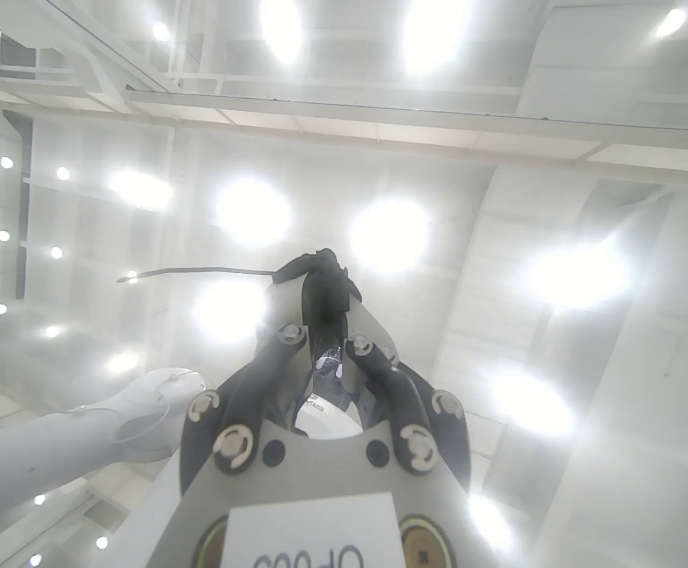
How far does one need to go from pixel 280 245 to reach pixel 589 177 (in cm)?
555.5

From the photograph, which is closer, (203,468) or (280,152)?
(203,468)

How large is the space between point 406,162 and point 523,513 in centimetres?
661.0

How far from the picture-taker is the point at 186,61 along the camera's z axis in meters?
4.399

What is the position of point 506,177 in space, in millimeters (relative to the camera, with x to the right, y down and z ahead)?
(3157, -1875, 4309)

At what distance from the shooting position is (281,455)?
0.198ft

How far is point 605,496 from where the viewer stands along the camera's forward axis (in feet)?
11.194

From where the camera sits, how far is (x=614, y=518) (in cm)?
330.6

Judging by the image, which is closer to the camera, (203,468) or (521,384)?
(203,468)

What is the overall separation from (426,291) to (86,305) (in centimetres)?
657.3

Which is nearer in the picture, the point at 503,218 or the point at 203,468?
the point at 203,468

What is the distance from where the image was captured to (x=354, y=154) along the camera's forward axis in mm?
4827

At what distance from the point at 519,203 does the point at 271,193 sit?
4.670 meters

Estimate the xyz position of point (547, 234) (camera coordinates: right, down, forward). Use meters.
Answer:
(3.738, -0.817, 4.138)

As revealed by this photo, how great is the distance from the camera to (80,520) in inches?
172.38

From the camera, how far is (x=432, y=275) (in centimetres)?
492.4

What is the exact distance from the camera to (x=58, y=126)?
13.701ft
